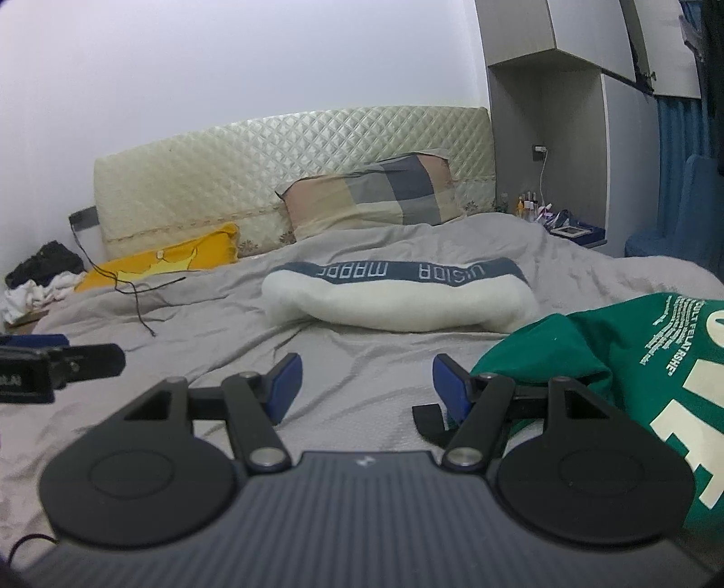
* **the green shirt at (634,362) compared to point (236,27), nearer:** the green shirt at (634,362)
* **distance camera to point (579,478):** 4cm
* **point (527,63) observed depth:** 115cm
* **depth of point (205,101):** 107cm
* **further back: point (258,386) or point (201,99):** point (201,99)
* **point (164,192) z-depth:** 108cm
